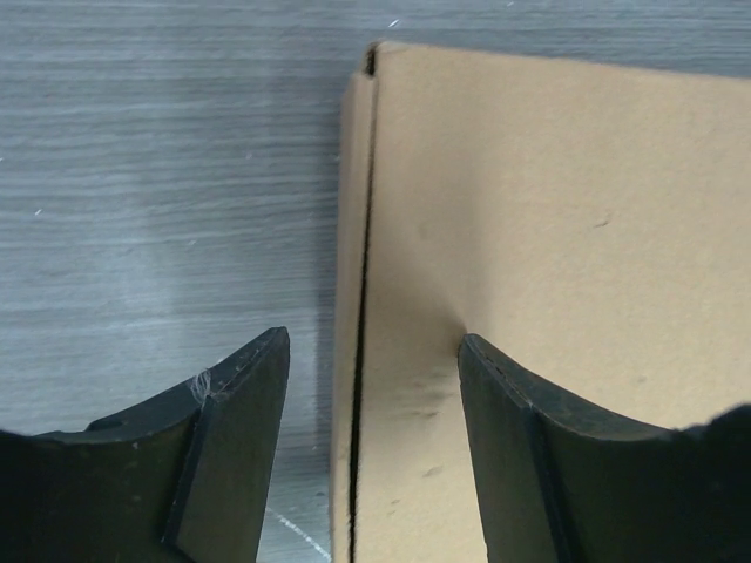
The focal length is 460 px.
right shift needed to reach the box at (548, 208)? Yes.
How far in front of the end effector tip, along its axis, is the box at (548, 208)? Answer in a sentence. Counting only the direction the gripper points, the box at (548, 208) is ahead of the jaw tips by 2.5 cm.
